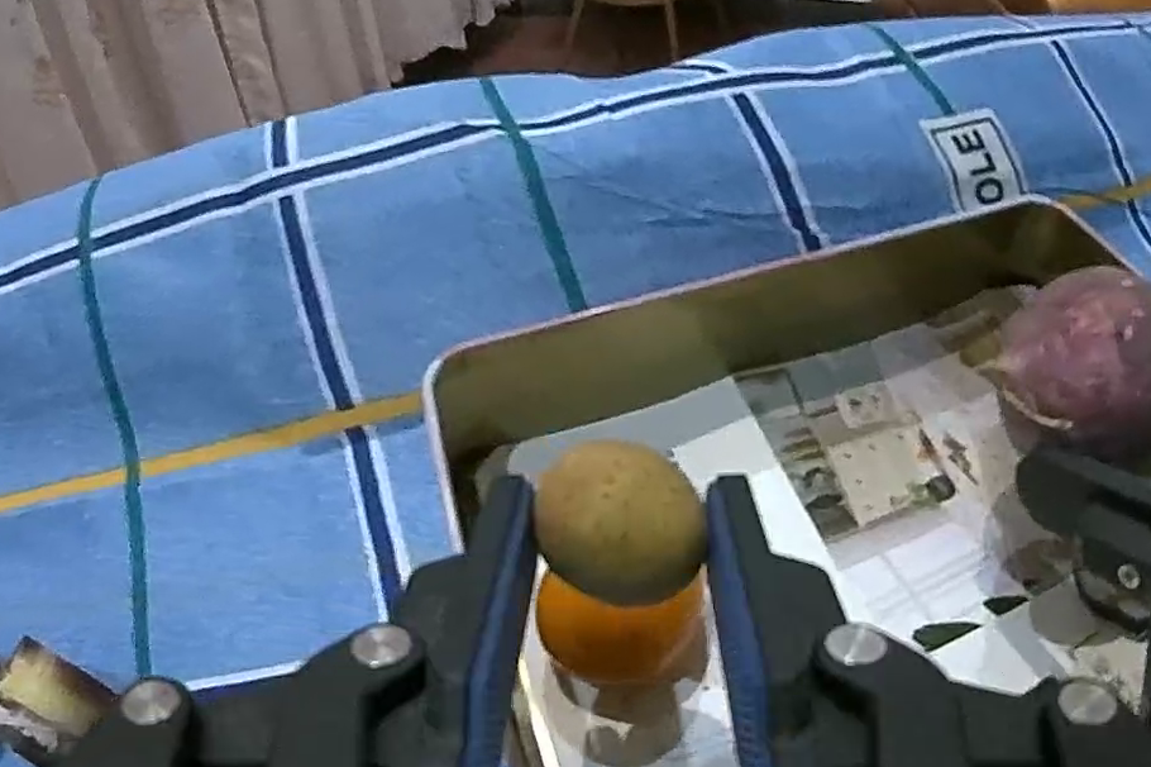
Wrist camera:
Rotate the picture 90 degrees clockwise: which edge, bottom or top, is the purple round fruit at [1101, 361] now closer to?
bottom

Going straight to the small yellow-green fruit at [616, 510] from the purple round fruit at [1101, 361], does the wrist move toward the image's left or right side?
left

